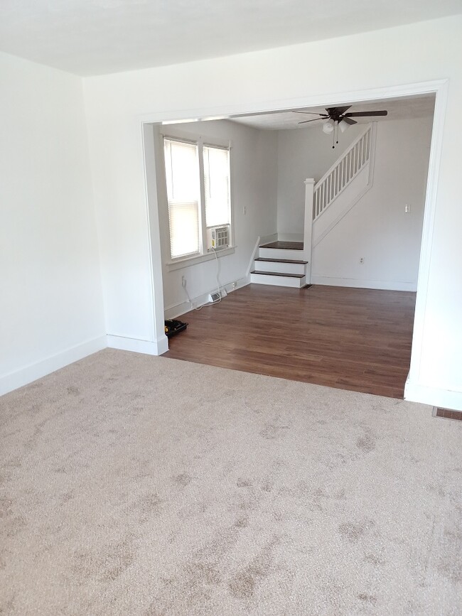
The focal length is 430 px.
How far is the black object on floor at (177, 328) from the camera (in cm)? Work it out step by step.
Endpoints: (164, 326), (187, 326)
Physical size ≈ 26.0 cm
Size in the image = 187 − 164 = 23 px
Depth = focal length × physical size ÷ size in the image = 430 × 26.0 ÷ 23 = 486.1 cm
